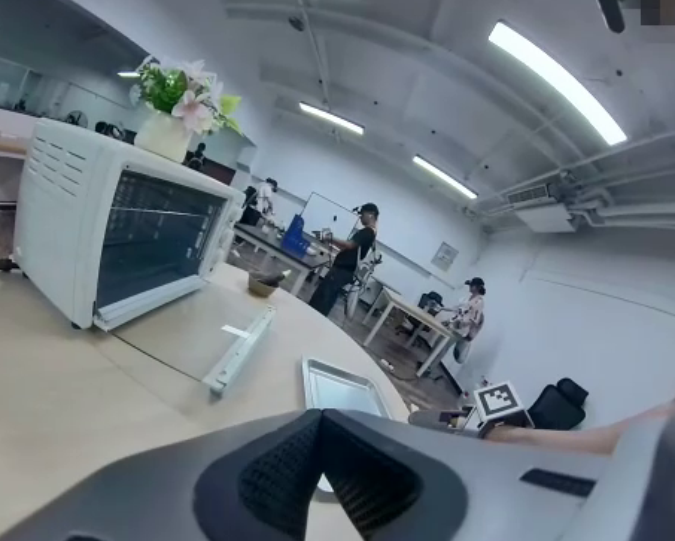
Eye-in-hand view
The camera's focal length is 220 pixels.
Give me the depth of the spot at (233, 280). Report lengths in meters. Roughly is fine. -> 0.70
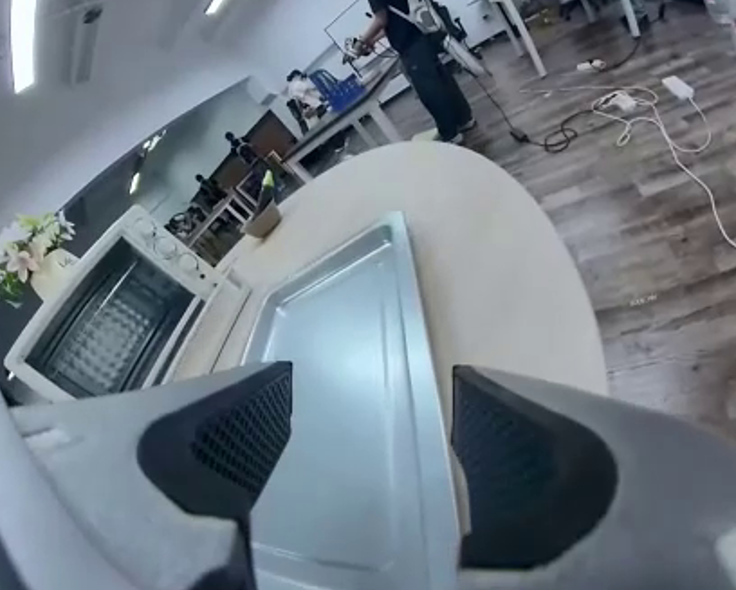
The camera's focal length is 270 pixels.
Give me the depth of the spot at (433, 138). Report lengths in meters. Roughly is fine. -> 1.93
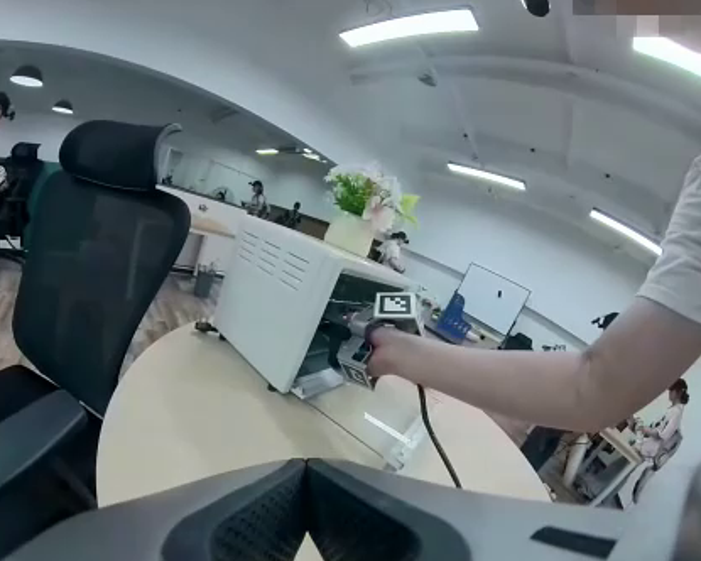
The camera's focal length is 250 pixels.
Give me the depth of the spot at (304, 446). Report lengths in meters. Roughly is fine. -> 0.33
